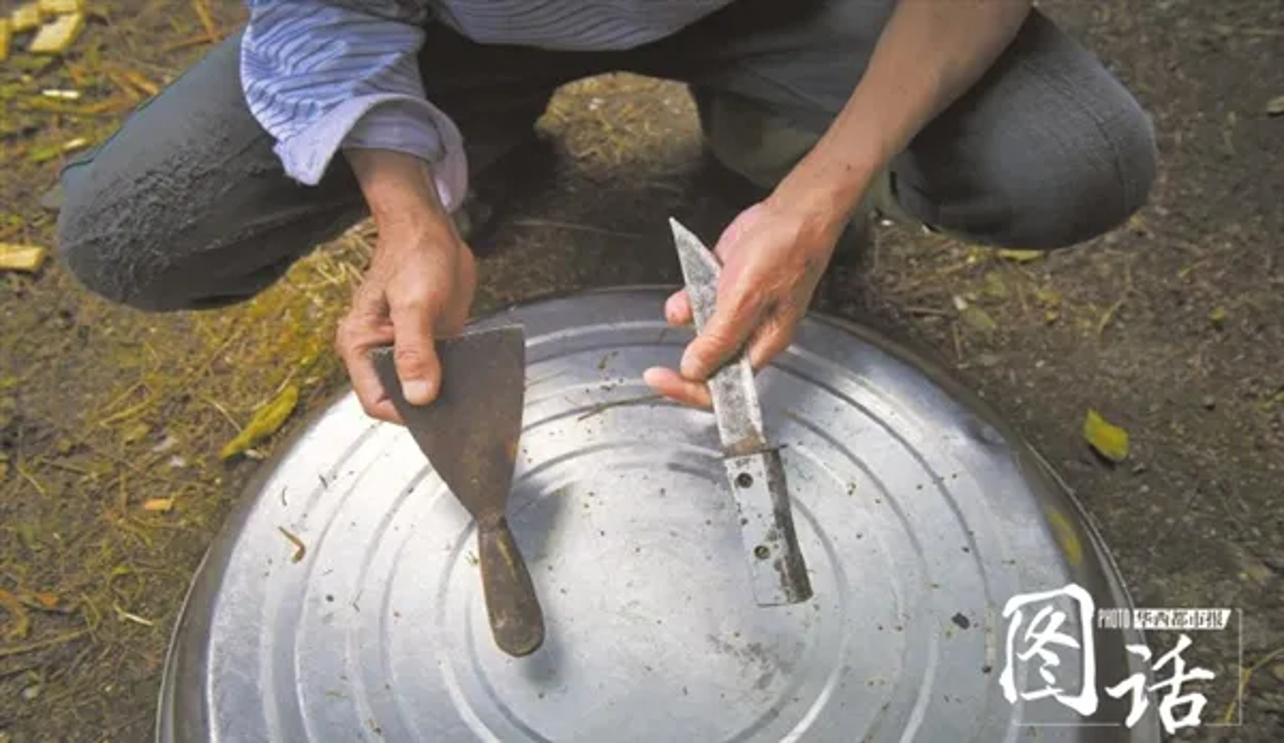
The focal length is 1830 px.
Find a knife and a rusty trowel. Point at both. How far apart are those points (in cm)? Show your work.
Knife: pixel (747, 450), depth ≈ 107.3 cm
Rusty trowel: pixel (482, 463), depth ≈ 114.7 cm
Gap across the image ≈ 16.2 cm
Depth gap = 114.7 − 107.3 = 7.4 cm
Straight-line distance = √(gap across the image² + depth gap²) = √(16.2² + 7.4²) = 17.8 cm
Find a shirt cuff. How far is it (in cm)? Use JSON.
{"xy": [381, 135], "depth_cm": 119.4}
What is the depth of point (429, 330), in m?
1.142
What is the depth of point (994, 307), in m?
1.503
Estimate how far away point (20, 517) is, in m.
1.419
